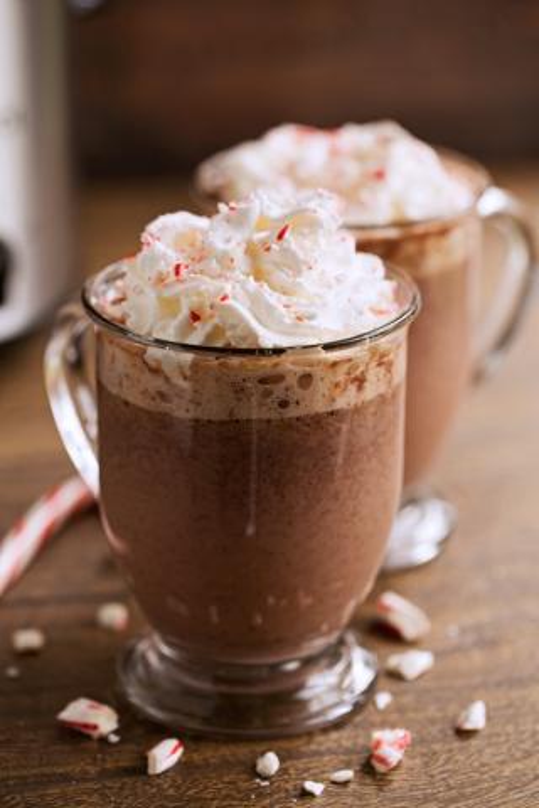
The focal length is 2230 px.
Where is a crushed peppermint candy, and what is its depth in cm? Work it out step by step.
Pixel: (90, 717)
Edges: (59, 712), (117, 722)
Span in pixels = √((117 - 59)² + (722 - 712)²) = 59 px
Physical span ≈ 1.5 cm
Depth = focal length · physical span / span in pixels = 2230 · 1.5 / 59 = 56.7 cm
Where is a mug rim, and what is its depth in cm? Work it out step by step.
Pixel: (250, 352)
Edges: (88, 315), (408, 322)
Span in pixels = √((408 - 88)² + (322 - 315)²) = 320 px
Physical span ≈ 8.3 cm
Depth = focal length · physical span / span in pixels = 2230 · 8.3 / 320 = 57.8 cm
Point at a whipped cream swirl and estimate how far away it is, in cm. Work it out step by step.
Pixel: (253, 276)
Edges: (115, 290), (384, 273)
Span in pixels = √((384 - 115)² + (290 - 273)²) = 270 px
Physical span ≈ 6.9 cm
Depth = focal length · physical span / span in pixels = 2230 · 6.9 / 270 = 57.0 cm
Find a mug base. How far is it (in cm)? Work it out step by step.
Pixel: (246, 691)
Edges: (122, 687), (371, 691)
Span in pixels = √((371 - 122)² + (691 - 687)²) = 249 px
Physical span ≈ 6.8 cm
Depth = focal length · physical span / span in pixels = 2230 · 6.8 / 249 = 60.9 cm
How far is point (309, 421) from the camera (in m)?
0.56
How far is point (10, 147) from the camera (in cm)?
80.1
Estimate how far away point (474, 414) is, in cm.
78.6
